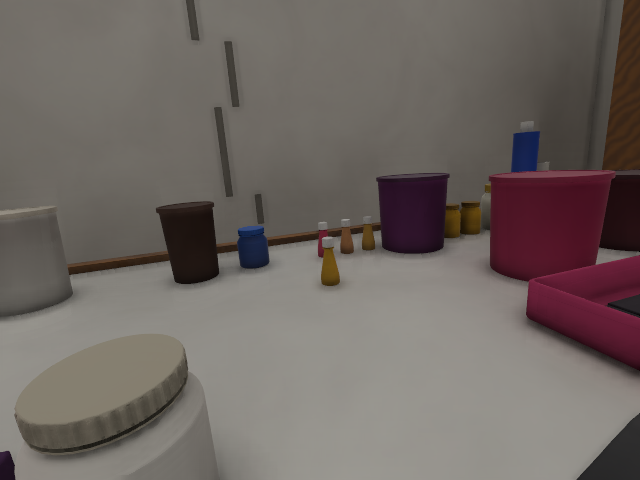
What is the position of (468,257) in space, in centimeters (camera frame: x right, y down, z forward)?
(32.9, 3.9, 71.9)

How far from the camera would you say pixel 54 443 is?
0.152m

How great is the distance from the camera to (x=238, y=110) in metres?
1.111

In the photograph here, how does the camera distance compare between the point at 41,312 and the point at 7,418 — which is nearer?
the point at 7,418

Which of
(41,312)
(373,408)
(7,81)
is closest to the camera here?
(373,408)

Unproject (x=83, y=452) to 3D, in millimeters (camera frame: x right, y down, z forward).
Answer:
(-114, 102, 156)

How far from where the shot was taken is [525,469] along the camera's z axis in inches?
9.32

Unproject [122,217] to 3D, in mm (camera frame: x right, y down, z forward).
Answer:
(-649, -74, 1067)

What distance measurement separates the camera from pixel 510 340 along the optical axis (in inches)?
15.64

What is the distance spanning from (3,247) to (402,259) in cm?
74.8

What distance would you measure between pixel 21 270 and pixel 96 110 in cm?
63.3

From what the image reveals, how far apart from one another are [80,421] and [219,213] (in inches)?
41.51

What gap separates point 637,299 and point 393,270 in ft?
1.187

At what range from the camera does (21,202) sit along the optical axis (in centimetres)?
97.6

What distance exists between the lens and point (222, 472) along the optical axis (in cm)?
25.1

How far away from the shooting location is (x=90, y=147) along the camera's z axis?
1002mm

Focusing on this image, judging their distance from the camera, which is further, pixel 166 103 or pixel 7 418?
pixel 166 103

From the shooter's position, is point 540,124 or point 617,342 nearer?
point 617,342

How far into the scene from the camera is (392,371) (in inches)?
13.99

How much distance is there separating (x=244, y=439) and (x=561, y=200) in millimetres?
553

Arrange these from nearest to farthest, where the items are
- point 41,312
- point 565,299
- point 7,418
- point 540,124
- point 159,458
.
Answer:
point 159,458, point 7,418, point 565,299, point 41,312, point 540,124

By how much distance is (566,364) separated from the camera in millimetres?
347

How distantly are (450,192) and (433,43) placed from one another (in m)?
0.603
